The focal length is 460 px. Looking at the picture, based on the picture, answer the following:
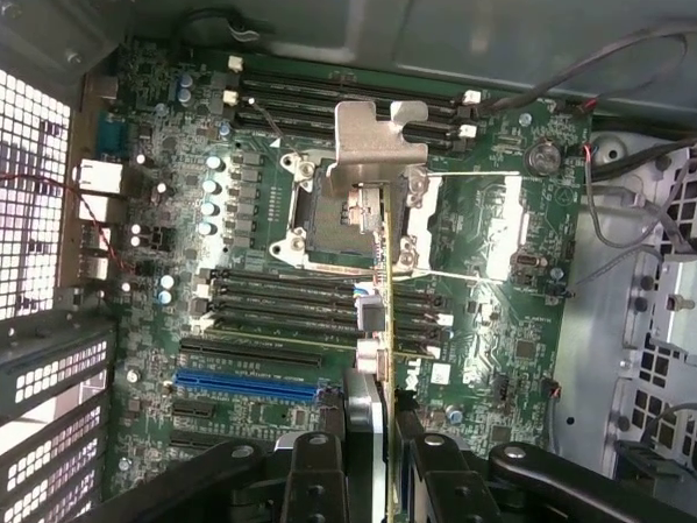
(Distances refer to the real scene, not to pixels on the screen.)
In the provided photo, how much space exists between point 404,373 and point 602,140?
206mm

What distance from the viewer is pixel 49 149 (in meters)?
0.233

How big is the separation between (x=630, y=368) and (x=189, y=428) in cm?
30.2

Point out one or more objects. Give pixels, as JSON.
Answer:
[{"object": "gpu", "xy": [386, 323]}]

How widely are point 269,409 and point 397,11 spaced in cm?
23.9

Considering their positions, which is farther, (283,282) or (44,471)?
(283,282)

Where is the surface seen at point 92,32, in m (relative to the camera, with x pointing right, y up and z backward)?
(-0.121, 0.108, -0.214)

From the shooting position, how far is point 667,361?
0.290m

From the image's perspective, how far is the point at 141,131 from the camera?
0.285m

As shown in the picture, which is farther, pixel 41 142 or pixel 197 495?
pixel 41 142

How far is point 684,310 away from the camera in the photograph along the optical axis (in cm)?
22.2

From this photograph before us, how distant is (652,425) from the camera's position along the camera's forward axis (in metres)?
0.275

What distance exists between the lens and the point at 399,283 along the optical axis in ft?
0.962

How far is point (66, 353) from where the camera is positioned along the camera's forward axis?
0.763ft

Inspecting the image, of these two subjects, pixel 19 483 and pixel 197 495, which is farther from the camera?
pixel 19 483

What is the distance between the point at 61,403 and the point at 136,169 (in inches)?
5.45

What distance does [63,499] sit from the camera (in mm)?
245

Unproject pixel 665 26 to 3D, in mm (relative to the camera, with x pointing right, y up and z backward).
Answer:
(135, 100, -198)
